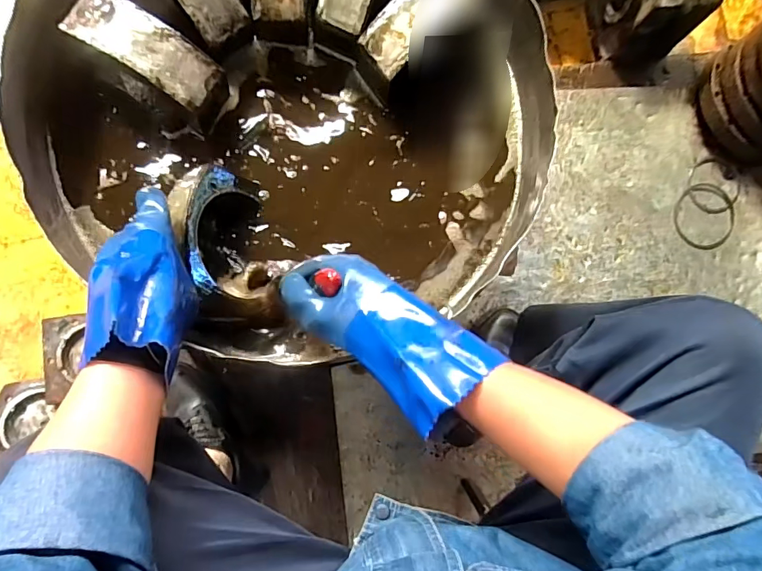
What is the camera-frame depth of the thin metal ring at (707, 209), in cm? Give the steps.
Edges: (704, 182), (704, 251)
Real size across the view: about 15.3 cm
Apparent size = 251 - 182 = 69 px
Focal length: about 450 px
Distance = focal length * real size / apparent size = 450 * 15.3 / 69 = 99.8 cm
